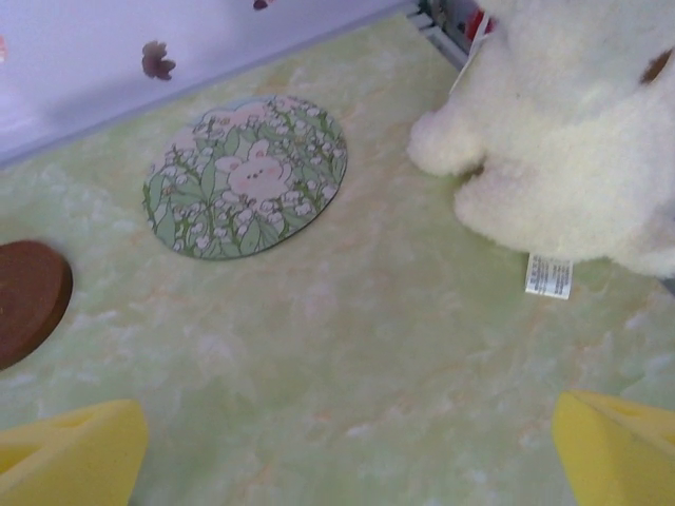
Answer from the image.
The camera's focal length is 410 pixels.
the depth move for the white plush toy at (570, 138) to reach the green rabbit-patterned round coaster at (245, 174), relative to the camera, is farther
Side of the gripper the white plush toy at (570, 138) is on (as seen in the image): right
The correct sideways move for the gripper to line up with the green rabbit-patterned round coaster at (245, 174) is to the left.
